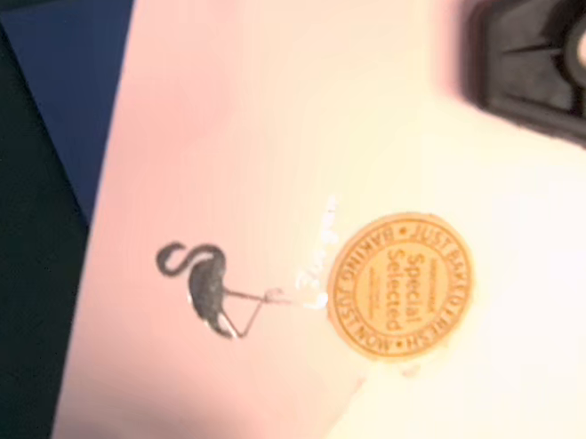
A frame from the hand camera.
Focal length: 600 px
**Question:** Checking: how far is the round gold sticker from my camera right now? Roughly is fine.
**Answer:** approx. 10 centimeters

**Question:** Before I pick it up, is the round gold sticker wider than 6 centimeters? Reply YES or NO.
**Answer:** NO

